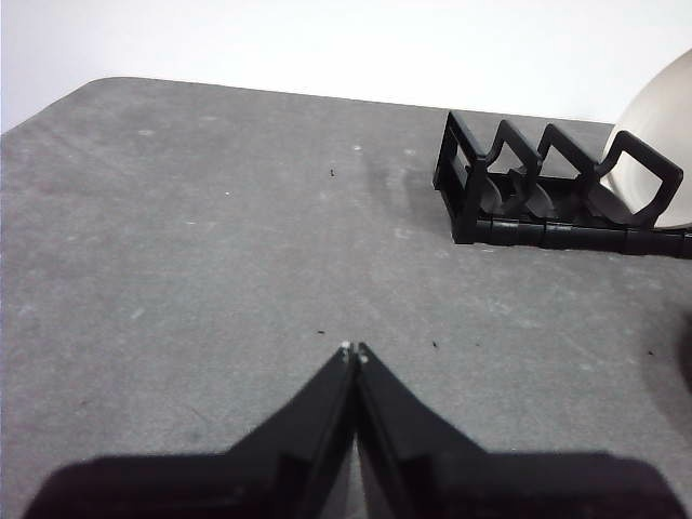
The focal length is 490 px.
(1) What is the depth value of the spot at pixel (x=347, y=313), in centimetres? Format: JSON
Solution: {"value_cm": 32.6}
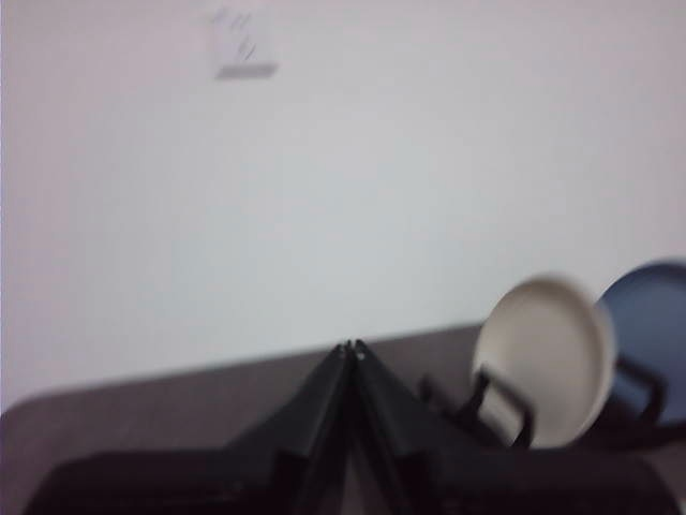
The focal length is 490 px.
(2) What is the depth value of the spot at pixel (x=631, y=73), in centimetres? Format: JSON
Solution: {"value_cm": 87.8}
